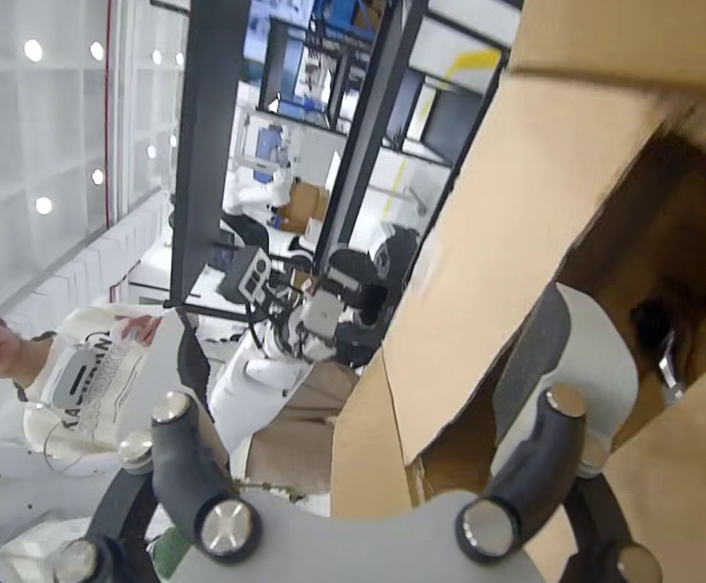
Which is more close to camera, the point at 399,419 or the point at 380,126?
point at 399,419
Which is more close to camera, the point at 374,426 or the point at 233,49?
point at 374,426
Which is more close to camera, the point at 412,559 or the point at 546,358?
point at 412,559
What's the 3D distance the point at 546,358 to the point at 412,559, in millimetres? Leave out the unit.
50
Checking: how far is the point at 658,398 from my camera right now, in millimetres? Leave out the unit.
216
